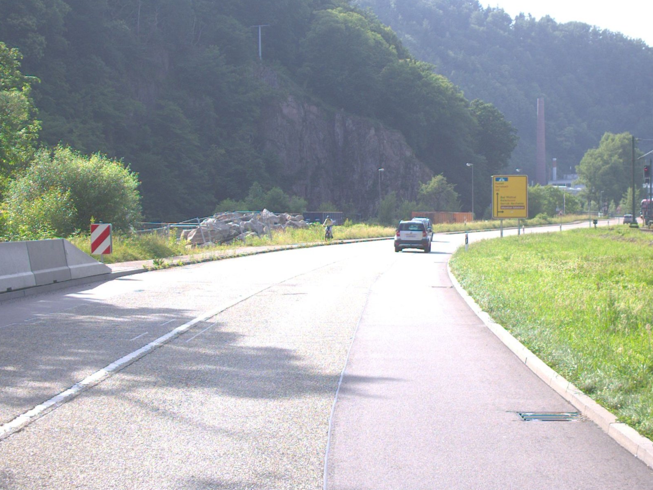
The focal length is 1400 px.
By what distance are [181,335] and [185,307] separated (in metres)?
5.39

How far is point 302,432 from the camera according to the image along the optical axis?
10.3 meters

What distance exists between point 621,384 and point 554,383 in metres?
1.61

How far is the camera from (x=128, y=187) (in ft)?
172

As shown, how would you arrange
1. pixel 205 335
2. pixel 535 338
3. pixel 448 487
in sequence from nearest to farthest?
pixel 448 487
pixel 535 338
pixel 205 335

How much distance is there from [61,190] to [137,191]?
10.9 ft

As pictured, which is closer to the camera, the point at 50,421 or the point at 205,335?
the point at 50,421

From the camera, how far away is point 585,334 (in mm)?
16235

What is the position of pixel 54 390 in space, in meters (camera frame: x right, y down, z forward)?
(-2.43, 1.29, 12.54)

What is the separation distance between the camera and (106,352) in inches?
632

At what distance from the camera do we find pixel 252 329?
63.9 feet

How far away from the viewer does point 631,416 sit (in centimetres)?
1055

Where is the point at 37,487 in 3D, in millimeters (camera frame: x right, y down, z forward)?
(-1675, 1397, 8164)

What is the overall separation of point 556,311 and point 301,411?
31.4 ft

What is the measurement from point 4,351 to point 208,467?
25.5 ft

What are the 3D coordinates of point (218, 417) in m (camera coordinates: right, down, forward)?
(-0.84, 1.33, 10.98)

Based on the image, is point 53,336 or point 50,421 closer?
point 50,421

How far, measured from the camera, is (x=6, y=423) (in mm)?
10407

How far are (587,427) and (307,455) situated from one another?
8.19 feet

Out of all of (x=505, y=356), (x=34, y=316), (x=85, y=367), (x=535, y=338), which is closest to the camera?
(x=85, y=367)

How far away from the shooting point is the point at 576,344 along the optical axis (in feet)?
51.0

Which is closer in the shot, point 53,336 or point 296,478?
point 296,478

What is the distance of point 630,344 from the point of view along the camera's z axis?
46.9 feet
